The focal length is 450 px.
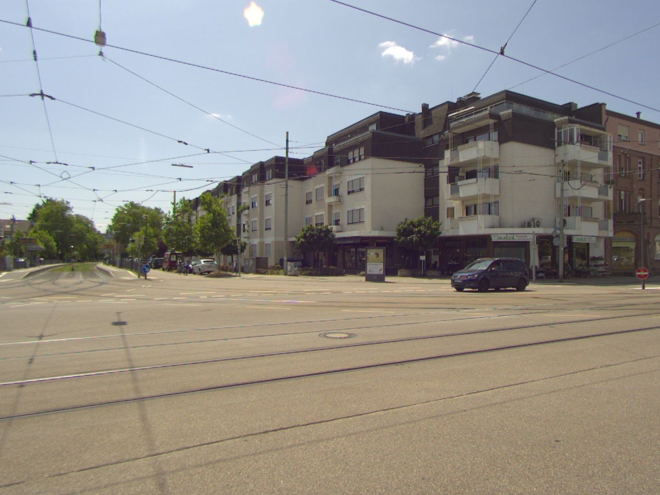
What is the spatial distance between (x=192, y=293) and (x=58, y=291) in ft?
16.4

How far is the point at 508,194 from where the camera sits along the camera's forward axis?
33.8m

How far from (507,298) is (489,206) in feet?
64.8

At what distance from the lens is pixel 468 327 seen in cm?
932

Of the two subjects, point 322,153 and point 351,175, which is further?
point 322,153

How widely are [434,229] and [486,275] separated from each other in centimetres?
1386

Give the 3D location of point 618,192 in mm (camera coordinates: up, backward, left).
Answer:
(4957, -41450, -26947)

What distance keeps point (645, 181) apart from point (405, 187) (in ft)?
79.5

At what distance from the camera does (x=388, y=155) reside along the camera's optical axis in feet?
134

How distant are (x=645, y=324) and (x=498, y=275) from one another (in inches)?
472

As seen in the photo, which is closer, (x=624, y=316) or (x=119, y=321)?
(x=119, y=321)

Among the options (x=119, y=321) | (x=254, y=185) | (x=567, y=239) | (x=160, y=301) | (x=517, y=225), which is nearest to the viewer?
(x=119, y=321)

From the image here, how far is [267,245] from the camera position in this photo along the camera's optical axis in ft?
169

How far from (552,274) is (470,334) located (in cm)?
3135

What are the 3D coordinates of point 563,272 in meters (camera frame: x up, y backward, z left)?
(-1.96, -35.60, -18.71)

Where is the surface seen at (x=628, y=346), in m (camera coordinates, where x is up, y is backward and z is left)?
(-1.56, -7.25, -4.87)

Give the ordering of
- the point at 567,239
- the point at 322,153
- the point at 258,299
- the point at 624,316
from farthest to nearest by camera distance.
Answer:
1. the point at 322,153
2. the point at 567,239
3. the point at 258,299
4. the point at 624,316

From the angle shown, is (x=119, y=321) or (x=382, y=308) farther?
(x=382, y=308)

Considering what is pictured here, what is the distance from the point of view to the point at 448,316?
1083 centimetres

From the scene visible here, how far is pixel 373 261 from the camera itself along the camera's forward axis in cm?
3163

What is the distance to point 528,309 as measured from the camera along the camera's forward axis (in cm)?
1248

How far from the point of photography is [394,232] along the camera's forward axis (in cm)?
3667

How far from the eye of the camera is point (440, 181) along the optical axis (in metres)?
40.3
